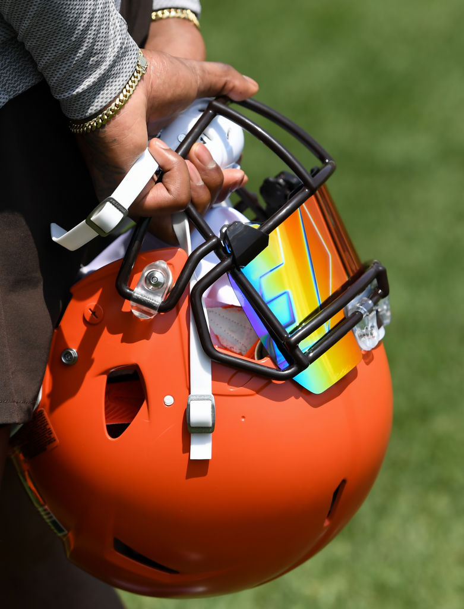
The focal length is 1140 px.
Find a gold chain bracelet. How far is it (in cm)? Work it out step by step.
Position in the image: (114, 103)
Endpoints: (79, 134), (148, 62)
Apparent size = √((148 - 79)² + (134 - 62)²) = 100 px
Actual size ≈ 7.2 cm
Depth = focal length · actual size / apparent size = 1140 · 7.2 / 100 = 82.1 cm
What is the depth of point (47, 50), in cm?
79.6
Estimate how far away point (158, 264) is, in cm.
86.3
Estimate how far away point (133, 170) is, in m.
0.834
